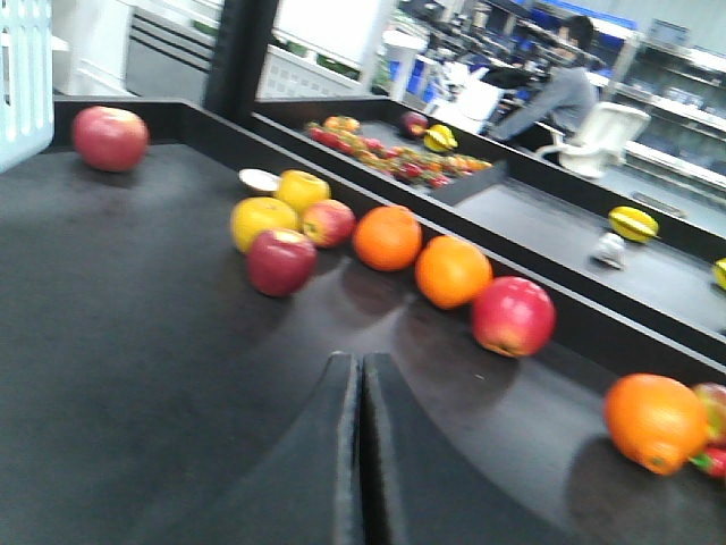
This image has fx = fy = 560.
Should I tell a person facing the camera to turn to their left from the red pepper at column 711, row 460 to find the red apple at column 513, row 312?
no
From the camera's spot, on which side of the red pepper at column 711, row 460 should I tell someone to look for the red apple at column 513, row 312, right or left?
left
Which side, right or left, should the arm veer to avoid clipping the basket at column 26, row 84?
right
